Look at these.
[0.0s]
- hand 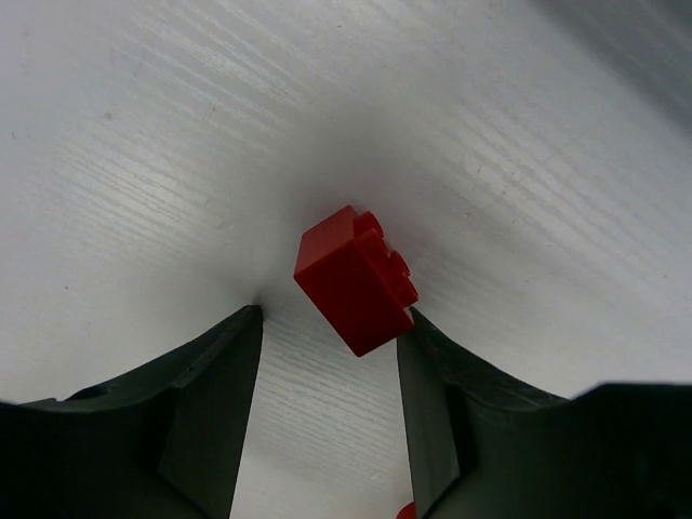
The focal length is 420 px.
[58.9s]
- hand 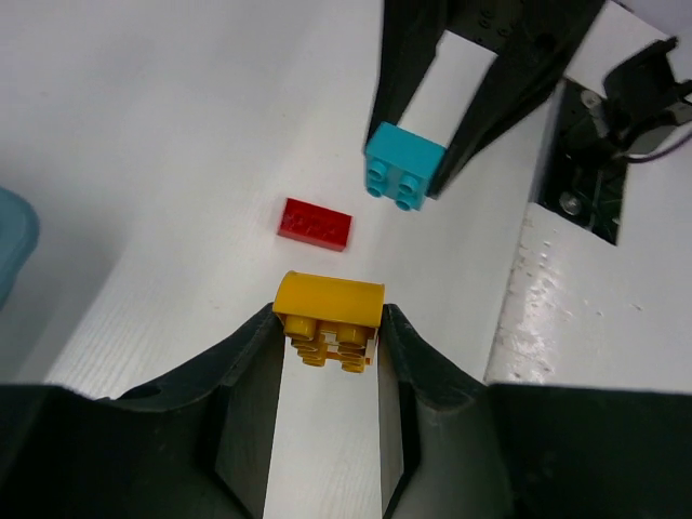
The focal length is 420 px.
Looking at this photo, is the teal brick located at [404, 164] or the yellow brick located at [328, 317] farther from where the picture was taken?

the teal brick

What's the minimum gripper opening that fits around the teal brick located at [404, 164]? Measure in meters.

0.032 m

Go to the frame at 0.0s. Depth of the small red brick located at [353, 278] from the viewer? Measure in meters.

0.109 m

